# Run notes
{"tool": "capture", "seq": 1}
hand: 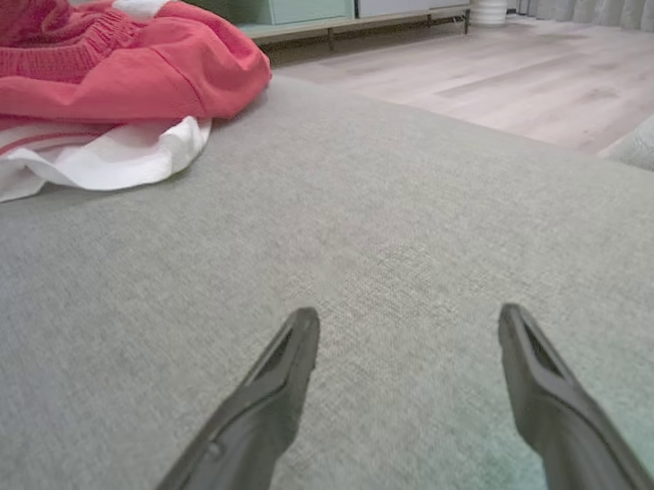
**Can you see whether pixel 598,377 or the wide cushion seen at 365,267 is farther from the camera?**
The wide cushion seen at 365,267

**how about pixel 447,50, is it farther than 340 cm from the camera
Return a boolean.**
False

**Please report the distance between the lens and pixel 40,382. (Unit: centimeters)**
Approximately 14.4 cm

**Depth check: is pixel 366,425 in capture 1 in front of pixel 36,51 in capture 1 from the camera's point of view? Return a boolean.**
True

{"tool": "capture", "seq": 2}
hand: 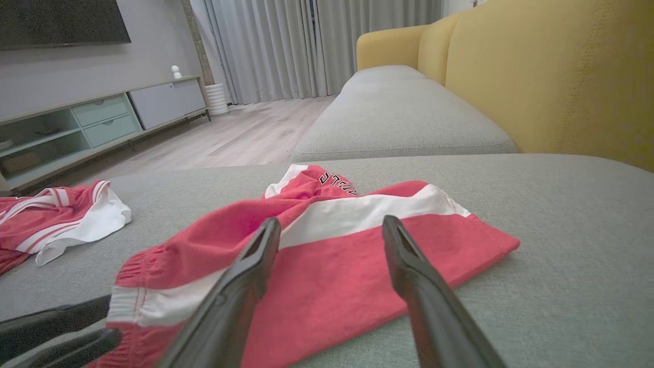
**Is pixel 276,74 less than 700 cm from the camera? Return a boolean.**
True

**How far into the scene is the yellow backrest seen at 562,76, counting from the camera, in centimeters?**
Approximately 45.6 cm

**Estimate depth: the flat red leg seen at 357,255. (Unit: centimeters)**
Approximately 20.2 cm

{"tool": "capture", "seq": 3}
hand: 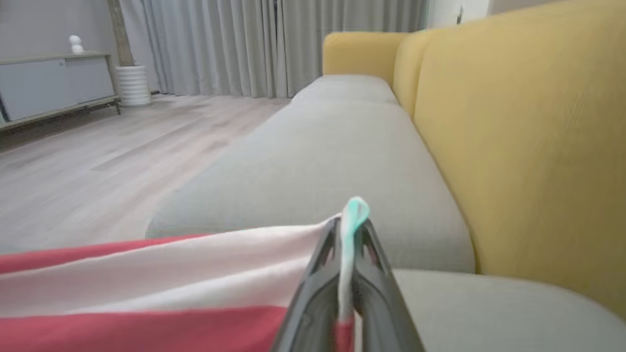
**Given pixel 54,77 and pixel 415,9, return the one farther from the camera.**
Pixel 415,9

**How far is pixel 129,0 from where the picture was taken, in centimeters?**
Approximately 341.8 cm

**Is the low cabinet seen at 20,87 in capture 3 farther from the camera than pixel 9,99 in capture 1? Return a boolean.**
True

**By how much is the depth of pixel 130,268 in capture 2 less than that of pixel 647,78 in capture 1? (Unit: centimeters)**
168.1 cm

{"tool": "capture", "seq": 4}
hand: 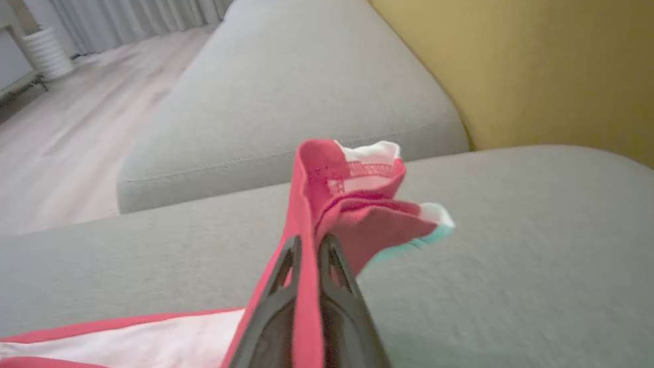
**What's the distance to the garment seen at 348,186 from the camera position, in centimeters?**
Approximately 12.0 cm

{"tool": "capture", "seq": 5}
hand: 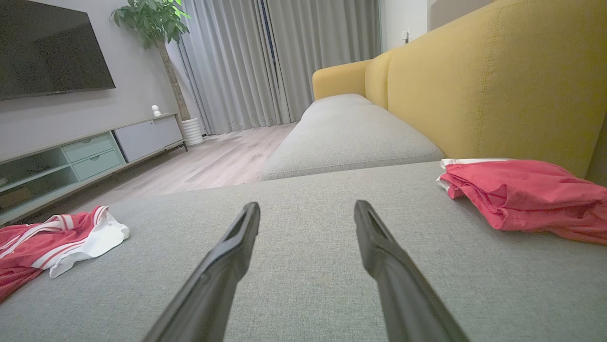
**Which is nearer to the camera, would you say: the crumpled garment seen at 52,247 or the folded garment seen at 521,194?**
The folded garment

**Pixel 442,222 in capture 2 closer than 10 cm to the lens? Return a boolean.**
False

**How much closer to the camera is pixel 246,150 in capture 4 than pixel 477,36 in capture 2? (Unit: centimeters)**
42.8 cm

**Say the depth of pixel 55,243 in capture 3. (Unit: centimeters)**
Approximately 108.4 cm

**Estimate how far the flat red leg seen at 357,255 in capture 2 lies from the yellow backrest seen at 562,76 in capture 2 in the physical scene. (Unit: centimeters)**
Approximately 57.1 cm

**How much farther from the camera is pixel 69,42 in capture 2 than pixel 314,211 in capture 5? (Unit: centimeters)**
141.7 cm

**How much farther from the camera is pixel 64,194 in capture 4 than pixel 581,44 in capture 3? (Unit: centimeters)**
84.7 cm

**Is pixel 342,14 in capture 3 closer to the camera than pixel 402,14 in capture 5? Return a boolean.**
False

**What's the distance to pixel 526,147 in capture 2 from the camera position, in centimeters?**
Approximately 56.5 cm

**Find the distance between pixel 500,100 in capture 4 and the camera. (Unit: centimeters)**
Approximately 44.5 cm

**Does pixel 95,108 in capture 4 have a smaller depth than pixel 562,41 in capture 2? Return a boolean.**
False

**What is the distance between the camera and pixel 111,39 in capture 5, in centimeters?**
Approximately 248.1 cm

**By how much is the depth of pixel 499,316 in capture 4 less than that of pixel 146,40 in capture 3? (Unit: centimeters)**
351.6 cm

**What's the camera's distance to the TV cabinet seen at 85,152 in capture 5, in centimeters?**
Approximately 183.1 cm

